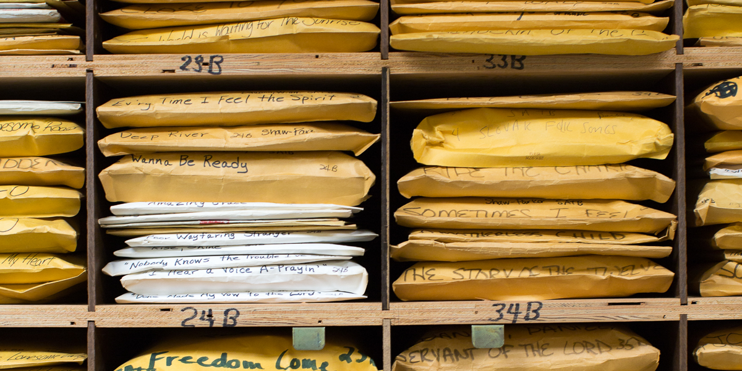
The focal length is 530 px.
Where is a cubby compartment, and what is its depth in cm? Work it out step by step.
Location: (235, 83)
Edges: (95, 156), (379, 154)
Apparent size = √((379 - 95)² + (156 - 154)²) = 284 px
True size ≈ 33.3 cm
Depth = focal length × true size / apparent size = 530 × 33.3 / 284 = 62.1 cm
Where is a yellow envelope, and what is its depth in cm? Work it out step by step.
Location: (538, 42)
Edges: (389, 42), (676, 40)
Apparent size = √((676 - 389)² + (42 - 40)²) = 287 px
True size ≈ 29.4 cm
Depth = focal length × true size / apparent size = 530 × 29.4 / 287 = 54.3 cm
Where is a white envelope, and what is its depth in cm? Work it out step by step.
Location: (240, 250)
Edges: (114, 252), (363, 250)
Apparent size = √((363 - 114)² + (252 - 250)²) = 249 px
True size ≈ 26.8 cm
Depth = focal length × true size / apparent size = 530 × 26.8 / 249 = 57.0 cm
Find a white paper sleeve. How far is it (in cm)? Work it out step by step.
Location: (229, 216)
Edges: (98, 221), (349, 212)
Apparent size = √((349 - 98)² + (221 - 212)²) = 251 px
True size ≈ 26.7 cm
Depth = focal length × true size / apparent size = 530 × 26.7 / 251 = 56.4 cm
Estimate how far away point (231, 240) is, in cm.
56.2
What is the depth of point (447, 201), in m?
0.575
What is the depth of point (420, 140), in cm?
56.4
